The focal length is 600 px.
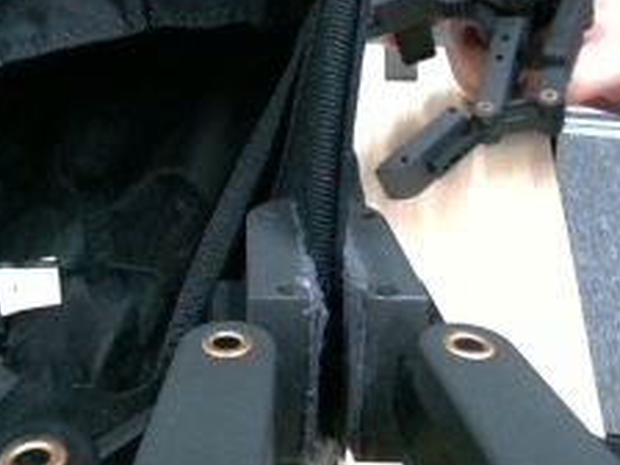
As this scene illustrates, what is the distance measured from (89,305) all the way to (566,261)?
0.225 m

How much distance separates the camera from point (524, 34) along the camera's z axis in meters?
0.251

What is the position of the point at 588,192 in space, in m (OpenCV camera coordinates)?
(0.545, -0.081, 1.233)

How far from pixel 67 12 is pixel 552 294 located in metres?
0.237

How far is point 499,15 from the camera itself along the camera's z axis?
10.06 inches

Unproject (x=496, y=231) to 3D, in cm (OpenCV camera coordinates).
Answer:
(9.3, -0.1, 31.1)

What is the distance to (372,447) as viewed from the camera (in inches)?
3.32

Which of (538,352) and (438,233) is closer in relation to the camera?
(538,352)

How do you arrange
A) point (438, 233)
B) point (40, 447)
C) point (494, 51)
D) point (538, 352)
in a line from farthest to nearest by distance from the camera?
point (438, 233), point (538, 352), point (494, 51), point (40, 447)

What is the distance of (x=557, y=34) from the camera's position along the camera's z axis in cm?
24.0

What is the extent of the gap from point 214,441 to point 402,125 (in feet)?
1.080

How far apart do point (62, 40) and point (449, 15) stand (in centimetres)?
18.3

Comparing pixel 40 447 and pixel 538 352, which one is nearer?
pixel 40 447

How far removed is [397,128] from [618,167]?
108.1cm

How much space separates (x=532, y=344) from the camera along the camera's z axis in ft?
0.889

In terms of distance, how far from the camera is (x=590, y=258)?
1131mm

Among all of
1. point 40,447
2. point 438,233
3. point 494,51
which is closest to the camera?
point 40,447

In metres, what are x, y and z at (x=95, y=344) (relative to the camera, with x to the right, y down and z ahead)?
(-0.095, 0.049, 0.258)

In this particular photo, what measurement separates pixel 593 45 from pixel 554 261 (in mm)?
101

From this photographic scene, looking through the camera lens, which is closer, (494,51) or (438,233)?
(494,51)

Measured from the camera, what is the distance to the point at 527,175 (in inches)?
13.23

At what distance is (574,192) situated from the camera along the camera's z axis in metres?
1.234

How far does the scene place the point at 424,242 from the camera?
306 mm
